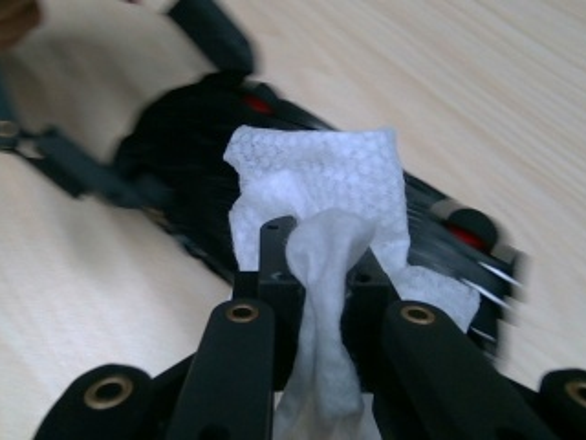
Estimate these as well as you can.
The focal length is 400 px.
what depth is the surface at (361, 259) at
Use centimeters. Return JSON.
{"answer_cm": 8.2}
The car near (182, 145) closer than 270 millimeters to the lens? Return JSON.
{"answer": true}
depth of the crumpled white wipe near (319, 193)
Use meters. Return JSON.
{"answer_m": 0.089}
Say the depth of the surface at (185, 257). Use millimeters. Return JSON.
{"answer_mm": 154}
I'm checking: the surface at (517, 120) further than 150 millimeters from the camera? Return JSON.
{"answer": true}
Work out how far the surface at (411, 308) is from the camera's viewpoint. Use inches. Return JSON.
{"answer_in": 2.7}
